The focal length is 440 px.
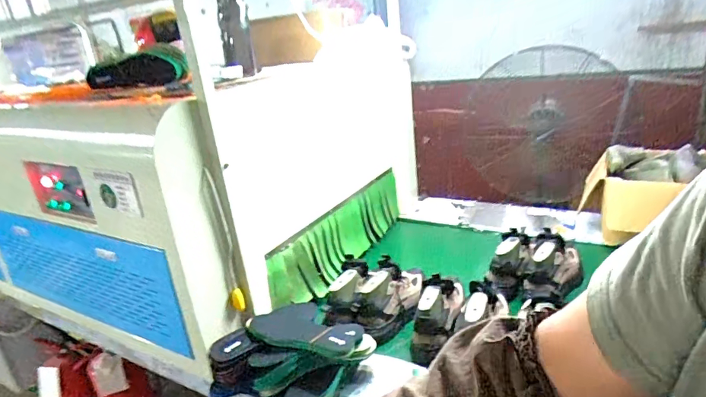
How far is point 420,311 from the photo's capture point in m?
1.047

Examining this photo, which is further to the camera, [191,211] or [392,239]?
[392,239]

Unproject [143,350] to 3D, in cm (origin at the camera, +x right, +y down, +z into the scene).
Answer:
(-56.9, 41.4, 118.9)

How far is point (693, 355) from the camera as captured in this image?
241 mm

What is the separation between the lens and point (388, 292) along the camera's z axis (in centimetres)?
120.8

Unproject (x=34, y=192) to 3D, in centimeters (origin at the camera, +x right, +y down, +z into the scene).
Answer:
(-86.8, -1.8, 119.4)

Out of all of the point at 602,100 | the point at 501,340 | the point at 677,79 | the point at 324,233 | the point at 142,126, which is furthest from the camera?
the point at 677,79

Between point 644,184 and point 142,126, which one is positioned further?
point 644,184

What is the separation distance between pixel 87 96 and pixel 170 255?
50.6 centimetres

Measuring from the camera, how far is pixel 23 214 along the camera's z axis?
4.231 feet

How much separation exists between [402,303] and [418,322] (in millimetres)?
177

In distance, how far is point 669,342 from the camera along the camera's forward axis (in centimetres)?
25.1

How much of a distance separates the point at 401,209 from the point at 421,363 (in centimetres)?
93.7

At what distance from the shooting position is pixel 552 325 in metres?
0.371

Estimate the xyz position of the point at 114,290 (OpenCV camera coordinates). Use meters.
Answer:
(-0.635, 0.246, 1.166)

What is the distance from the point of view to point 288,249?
1279 millimetres

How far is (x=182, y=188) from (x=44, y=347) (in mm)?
1305

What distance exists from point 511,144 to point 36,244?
1700 mm

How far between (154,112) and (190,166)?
0.423 ft

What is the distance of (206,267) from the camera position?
3.390 feet

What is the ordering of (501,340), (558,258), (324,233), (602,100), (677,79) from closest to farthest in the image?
(501,340)
(558,258)
(324,233)
(602,100)
(677,79)

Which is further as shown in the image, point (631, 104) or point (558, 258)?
point (631, 104)

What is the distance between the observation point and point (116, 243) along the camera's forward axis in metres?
1.072
